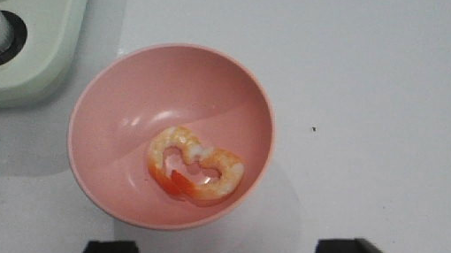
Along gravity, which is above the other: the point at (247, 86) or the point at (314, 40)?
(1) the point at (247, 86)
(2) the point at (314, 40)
1
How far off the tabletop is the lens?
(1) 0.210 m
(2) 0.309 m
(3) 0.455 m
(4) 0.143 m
2
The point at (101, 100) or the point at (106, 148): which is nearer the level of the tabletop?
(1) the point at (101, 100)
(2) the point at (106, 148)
2
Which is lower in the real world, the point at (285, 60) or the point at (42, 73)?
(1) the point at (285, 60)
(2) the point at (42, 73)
1
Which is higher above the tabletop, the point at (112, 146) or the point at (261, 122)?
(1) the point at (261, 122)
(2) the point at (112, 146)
1
